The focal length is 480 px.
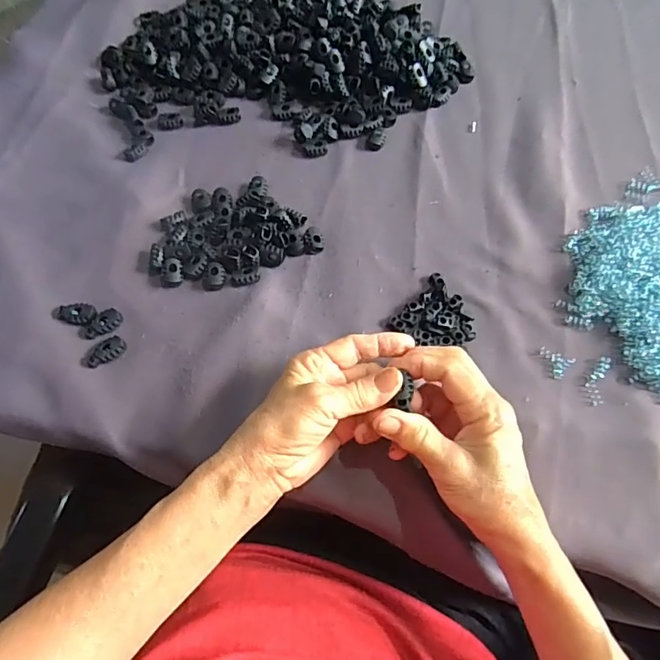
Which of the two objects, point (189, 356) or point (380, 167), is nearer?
point (189, 356)

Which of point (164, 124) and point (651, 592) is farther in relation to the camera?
point (164, 124)

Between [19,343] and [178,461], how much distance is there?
0.518 feet

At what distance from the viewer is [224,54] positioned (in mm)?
482

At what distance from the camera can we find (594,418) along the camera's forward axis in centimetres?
34.5

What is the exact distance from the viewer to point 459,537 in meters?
0.325

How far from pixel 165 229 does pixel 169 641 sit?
0.989 feet

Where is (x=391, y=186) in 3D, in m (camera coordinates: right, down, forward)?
(0.056, -0.130, 0.437)

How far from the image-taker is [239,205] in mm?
416

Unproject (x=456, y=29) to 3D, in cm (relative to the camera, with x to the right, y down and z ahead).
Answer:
(13.8, -32.8, 52.8)

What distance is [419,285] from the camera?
39.6 cm

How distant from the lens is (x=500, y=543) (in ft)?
0.906

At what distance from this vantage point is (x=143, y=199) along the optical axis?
42.6 centimetres

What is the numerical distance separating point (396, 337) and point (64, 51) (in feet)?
1.550

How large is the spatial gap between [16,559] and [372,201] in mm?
386

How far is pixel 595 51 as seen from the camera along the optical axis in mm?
519

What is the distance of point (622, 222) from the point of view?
1.341 feet

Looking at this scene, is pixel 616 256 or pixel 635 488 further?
pixel 616 256

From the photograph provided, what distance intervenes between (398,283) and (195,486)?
0.718 feet

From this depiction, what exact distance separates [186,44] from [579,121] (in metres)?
0.396

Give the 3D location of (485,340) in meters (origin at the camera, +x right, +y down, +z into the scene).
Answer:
(0.120, 0.008, 0.373)

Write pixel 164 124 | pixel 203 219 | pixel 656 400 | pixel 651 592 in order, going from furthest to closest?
pixel 164 124 > pixel 203 219 > pixel 656 400 > pixel 651 592

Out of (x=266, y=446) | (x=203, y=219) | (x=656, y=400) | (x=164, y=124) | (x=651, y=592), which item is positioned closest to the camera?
(x=266, y=446)
